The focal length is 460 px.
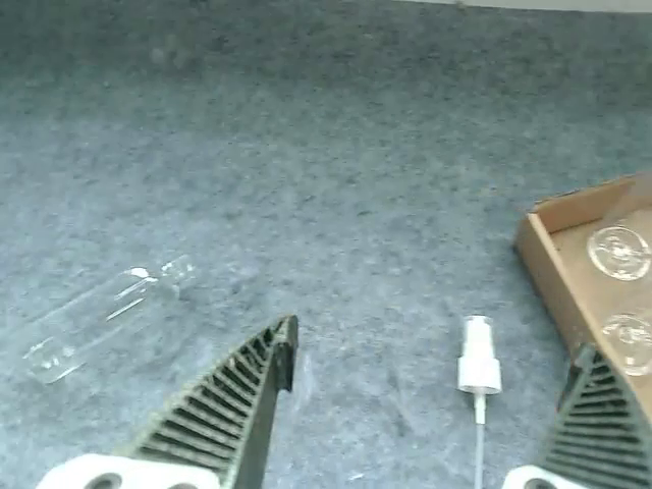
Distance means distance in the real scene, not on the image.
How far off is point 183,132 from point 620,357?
0.340 meters

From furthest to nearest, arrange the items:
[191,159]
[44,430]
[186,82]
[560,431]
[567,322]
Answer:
[186,82], [191,159], [44,430], [567,322], [560,431]

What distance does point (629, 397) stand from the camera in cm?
9.3

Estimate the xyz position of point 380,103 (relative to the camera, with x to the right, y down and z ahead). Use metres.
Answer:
(0.034, -0.111, 0.362)

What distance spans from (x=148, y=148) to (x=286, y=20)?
0.168m

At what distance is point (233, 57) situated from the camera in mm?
398

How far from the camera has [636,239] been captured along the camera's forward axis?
293 mm

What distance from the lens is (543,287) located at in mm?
274

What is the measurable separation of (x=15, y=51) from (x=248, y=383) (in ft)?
1.587

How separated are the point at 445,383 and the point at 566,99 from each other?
0.764 ft

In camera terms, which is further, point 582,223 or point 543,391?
point 582,223

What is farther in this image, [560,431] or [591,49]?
[591,49]

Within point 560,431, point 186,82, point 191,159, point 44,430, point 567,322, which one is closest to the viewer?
point 560,431

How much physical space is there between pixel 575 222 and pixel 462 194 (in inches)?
2.87

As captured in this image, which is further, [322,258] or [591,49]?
[591,49]

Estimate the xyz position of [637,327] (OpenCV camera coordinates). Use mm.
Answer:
(176, 48, 270)

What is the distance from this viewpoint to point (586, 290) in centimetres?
28.2

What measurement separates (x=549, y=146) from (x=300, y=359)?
23.0cm

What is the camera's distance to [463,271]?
296mm

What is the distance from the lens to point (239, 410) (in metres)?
0.092

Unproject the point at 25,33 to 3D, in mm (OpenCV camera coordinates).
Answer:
(-299, -204, 439)

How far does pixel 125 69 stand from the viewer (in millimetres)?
404

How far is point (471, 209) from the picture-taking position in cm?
31.5
